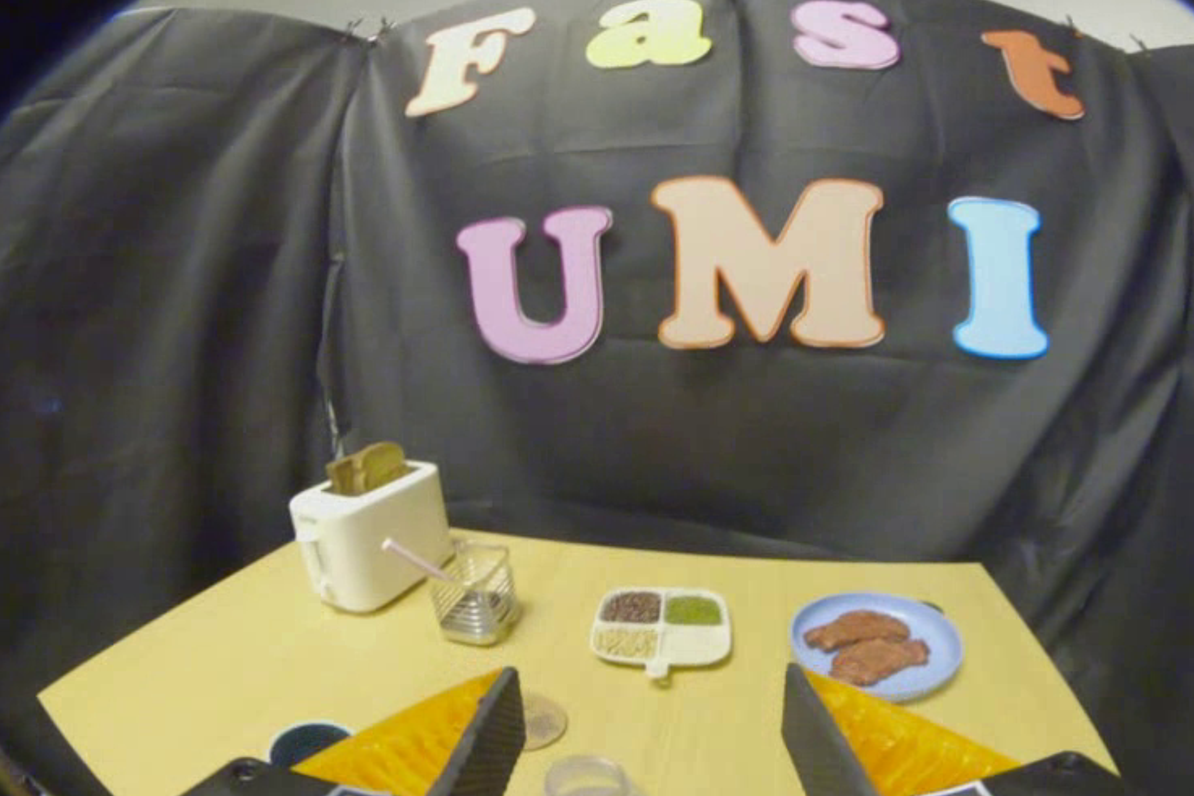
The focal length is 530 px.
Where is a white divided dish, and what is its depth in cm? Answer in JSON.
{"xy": [632, 642], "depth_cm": 51.7}
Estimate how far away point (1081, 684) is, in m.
0.66
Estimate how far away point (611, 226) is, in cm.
76.4
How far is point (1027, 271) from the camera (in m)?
0.62
